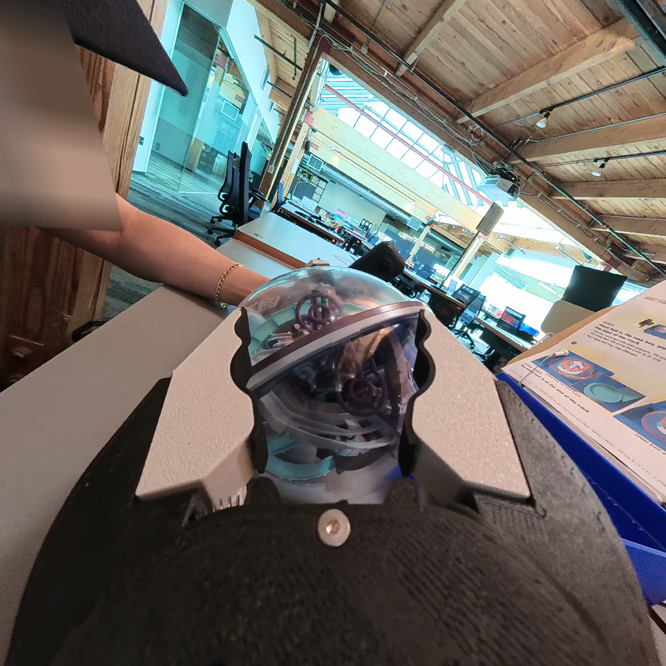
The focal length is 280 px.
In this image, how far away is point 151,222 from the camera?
0.36 metres

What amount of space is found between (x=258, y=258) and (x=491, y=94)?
16.678ft

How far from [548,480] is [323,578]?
5.2cm

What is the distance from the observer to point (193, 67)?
166.86 inches

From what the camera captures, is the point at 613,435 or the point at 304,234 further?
the point at 304,234

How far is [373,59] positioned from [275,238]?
15.977 feet

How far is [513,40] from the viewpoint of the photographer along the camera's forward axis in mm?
3079

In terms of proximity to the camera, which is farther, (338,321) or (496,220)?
(496,220)

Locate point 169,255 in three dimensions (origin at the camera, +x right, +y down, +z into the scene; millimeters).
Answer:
(-209, -100, 358)

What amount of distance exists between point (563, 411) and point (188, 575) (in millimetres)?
457

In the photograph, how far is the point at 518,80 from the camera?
3456mm

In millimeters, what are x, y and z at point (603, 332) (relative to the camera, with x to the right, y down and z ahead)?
(415, -1, 428)

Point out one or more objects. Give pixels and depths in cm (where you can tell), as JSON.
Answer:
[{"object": "instruction sheet", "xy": [612, 382], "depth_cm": 36.8}, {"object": "gold bracelet", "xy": [220, 284]}]

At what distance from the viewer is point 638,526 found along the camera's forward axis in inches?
10.09

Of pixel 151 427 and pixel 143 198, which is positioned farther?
pixel 143 198

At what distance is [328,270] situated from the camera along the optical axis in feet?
0.56

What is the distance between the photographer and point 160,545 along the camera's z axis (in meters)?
0.05

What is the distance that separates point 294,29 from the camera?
4083 millimetres
